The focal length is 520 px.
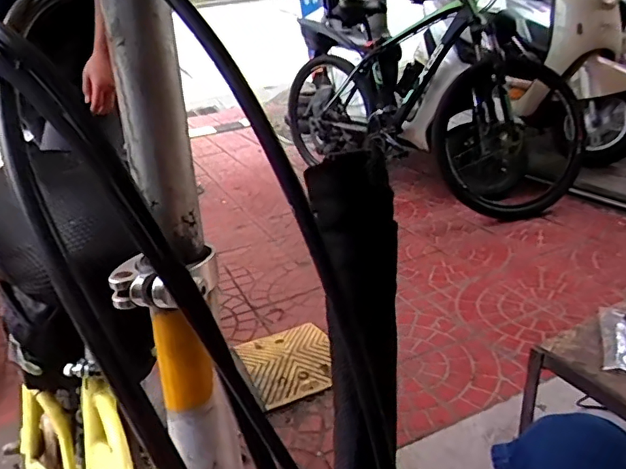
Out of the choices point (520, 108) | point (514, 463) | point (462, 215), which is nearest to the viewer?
point (514, 463)

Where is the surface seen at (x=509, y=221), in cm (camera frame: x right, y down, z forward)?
(82.0, -5.6, 216.3)

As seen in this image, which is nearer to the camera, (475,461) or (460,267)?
(475,461)

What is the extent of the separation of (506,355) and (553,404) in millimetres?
197

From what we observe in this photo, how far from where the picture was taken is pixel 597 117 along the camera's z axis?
241.0cm

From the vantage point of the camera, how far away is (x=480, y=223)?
7.137ft

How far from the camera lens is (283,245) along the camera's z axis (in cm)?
212.0

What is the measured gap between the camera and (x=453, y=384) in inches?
49.57

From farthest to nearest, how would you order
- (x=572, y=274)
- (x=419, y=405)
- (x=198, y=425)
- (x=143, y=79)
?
(x=572, y=274) > (x=419, y=405) > (x=198, y=425) > (x=143, y=79)

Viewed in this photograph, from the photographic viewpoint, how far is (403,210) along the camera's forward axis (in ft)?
7.008

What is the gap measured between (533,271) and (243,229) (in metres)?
1.151

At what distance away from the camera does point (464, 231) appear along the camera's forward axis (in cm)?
209.8

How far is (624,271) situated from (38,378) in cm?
173.8

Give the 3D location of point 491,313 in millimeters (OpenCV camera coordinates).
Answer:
(536, 236, 1553)

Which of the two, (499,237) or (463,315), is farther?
(499,237)

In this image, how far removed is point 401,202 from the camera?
2.280 m

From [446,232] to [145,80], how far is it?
6.439 feet

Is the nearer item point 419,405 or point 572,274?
point 419,405

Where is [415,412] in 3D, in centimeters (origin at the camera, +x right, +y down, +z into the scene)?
(22.6, 39.4, 114.5)

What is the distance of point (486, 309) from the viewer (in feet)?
5.157

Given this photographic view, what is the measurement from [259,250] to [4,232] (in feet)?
5.004

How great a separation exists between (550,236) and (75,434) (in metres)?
1.768

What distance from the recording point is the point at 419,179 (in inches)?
98.27
